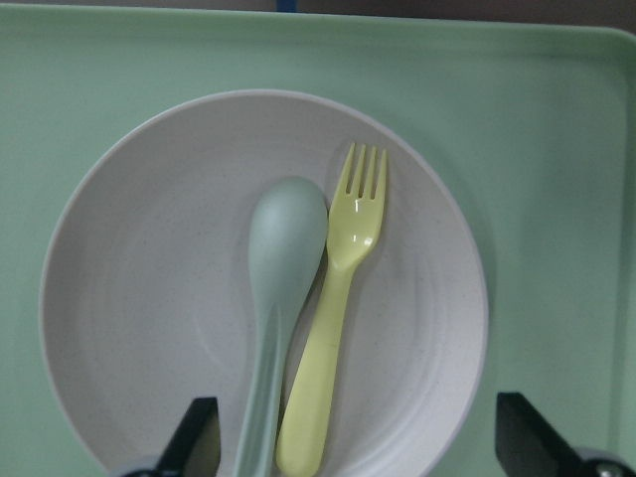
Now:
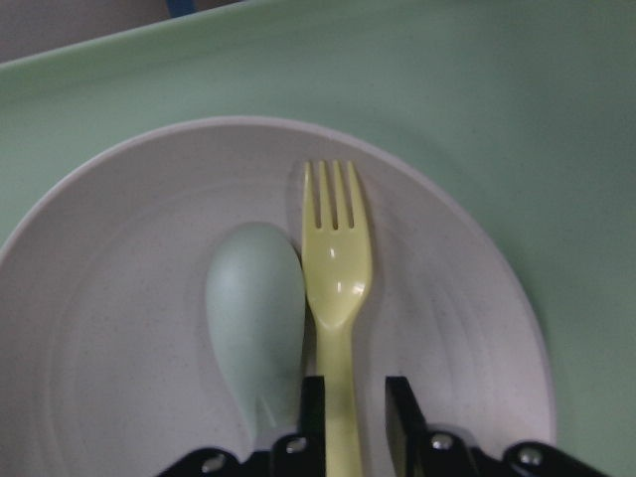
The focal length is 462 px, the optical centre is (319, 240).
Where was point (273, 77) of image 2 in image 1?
[341, 72]
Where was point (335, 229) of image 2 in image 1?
[359, 197]
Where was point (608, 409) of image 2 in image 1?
[522, 379]
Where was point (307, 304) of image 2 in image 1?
[325, 247]
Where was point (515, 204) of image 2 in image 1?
[494, 213]
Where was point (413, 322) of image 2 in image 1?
[398, 281]
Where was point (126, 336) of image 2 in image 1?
[180, 238]
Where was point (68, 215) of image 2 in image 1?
[168, 134]
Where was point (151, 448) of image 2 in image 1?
[176, 328]
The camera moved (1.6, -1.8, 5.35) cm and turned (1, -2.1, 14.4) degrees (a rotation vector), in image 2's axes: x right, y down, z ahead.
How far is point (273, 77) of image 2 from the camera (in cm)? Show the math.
Same point in image 1: (341, 72)
Lens distortion: small
Without the rotation = (341, 72) rotated by (-1, 2.1, -14.4) degrees = (316, 79)
Disparity in x = 316 − 273 = 43 px
Pixels from centre = 316 − 319 = -3 px
Depth = (focal length × move right − pixels from centre × move ahead) / disparity = (462 × 1.6 − (-3) × 5.35) / 43 = (739.2 − (-16.05)) / 43 = 755.25 / 43 = 17.6 cm
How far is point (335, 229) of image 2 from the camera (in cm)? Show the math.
Same point in image 1: (359, 197)
Lens distortion: small
Without the rotation = (359, 197) rotated by (-1, 2.1, -14.4) degrees = (365, 194)
Disparity in y = 194 − 229 = -35 px
Pixels from centre = 194 − 240 = -46 px
Depth = (focal length × move down − pixels from centre × move ahead) / disparity = (462 × (-1.8) − (-46) × 5.35) / (-35) = (-831.6 − (-246.1)) / (-35) = -585.5 / (-35) = 16.7 cm
